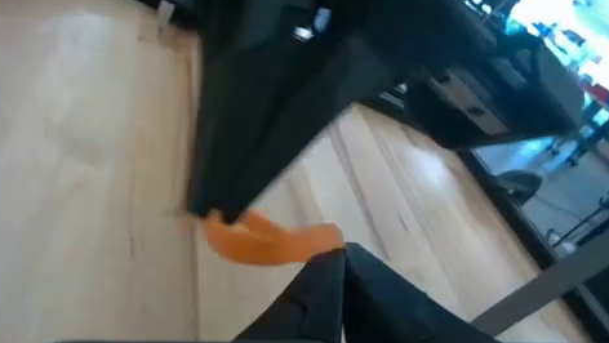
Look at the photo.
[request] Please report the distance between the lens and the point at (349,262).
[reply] 9.0 centimeters.
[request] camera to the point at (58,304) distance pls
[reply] It's roughly 15.6 centimeters from the lens.
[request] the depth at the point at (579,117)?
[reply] The camera is 13.6 centimeters from the point at (579,117).
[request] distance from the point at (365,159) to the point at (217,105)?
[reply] 32.4 centimeters
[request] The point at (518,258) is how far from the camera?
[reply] Looks like 43.1 centimeters.
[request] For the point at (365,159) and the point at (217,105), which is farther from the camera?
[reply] The point at (365,159) is the farther one.
